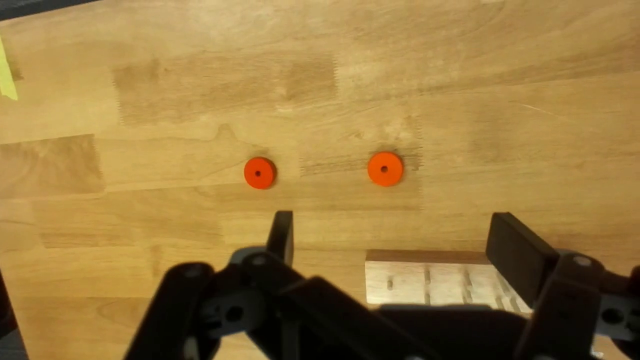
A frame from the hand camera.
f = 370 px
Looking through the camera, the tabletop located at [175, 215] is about 466 millimetres away.
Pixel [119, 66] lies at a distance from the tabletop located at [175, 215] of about 189 millimetres.
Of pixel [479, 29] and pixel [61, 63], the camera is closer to pixel [479, 29].
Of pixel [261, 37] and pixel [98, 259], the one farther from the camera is pixel [98, 259].
